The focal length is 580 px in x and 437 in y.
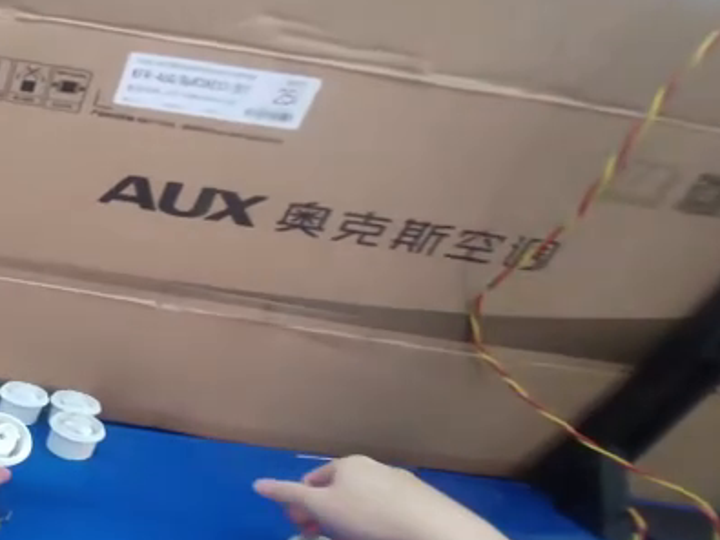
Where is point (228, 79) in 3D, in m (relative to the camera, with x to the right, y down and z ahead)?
(-0.077, -0.189, 0.483)

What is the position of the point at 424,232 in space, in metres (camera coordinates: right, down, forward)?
(0.048, -0.039, 0.621)

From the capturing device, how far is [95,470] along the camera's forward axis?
479 millimetres

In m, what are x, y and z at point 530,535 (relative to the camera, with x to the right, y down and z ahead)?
(0.144, 0.344, 0.782)

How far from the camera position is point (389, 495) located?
1.386ft

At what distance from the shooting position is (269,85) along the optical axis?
1.629ft

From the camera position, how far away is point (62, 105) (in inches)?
16.92

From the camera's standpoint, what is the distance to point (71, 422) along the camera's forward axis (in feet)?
1.602

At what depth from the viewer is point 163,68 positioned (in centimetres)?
45.6

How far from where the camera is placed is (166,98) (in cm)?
46.7

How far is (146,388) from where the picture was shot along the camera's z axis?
22.72 inches

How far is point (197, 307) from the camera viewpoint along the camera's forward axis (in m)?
0.566
